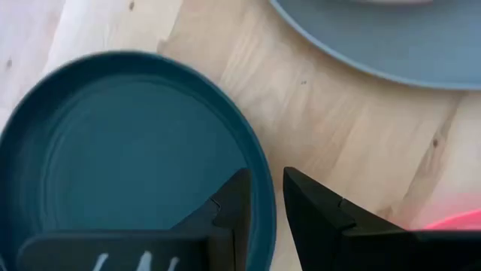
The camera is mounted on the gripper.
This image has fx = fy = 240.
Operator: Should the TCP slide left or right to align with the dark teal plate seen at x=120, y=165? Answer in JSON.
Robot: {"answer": "left"}
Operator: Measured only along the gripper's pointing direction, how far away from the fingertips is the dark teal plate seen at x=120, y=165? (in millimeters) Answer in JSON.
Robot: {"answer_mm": 63}
